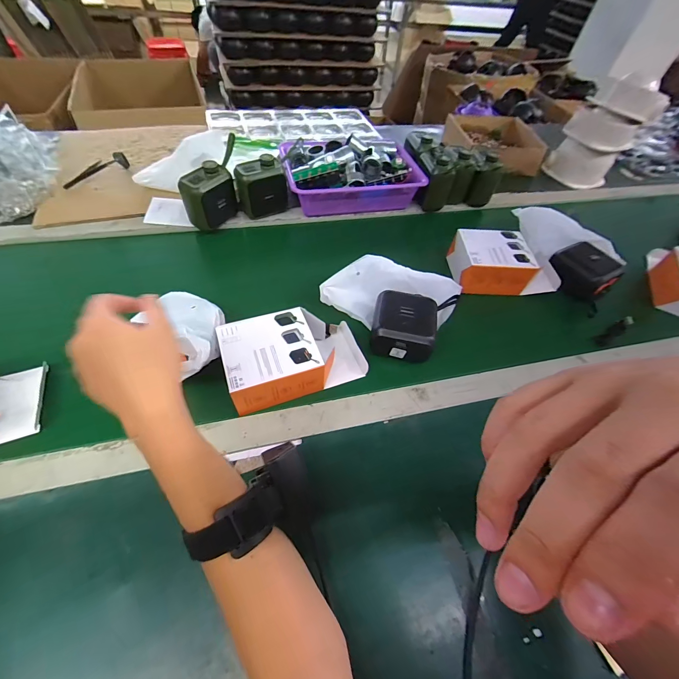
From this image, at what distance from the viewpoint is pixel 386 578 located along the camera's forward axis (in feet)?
0.980

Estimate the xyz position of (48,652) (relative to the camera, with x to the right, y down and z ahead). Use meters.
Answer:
(-0.234, 0.251, 0.256)

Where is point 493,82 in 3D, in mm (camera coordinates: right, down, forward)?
(670, -1119, 1391)

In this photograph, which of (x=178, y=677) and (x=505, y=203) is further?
(x=505, y=203)

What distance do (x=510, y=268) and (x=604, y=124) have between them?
0.537 metres

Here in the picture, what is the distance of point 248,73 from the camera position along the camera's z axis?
1.587m

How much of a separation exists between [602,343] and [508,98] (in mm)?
1322

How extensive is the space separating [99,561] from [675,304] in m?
0.905

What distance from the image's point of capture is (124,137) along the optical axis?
29.79 inches

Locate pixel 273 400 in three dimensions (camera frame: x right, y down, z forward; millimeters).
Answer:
(-81, 75, 389)

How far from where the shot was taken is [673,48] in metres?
1.594

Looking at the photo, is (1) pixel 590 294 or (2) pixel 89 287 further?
(2) pixel 89 287

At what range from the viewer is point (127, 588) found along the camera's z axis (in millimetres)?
281

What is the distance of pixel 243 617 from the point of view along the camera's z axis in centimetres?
22.0

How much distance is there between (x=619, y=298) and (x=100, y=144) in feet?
3.859

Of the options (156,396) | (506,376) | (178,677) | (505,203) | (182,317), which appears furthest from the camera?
(505,203)

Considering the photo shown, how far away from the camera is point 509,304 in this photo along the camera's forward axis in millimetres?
690

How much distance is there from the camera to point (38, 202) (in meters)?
0.590

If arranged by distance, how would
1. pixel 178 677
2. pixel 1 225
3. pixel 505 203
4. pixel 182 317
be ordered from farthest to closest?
pixel 505 203 > pixel 1 225 > pixel 182 317 > pixel 178 677

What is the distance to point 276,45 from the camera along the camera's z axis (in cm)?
156.8

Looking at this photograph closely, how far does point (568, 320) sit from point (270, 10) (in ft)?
6.097

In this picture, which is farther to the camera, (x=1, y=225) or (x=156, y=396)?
(x=1, y=225)

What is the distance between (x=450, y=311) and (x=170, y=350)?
1.327ft
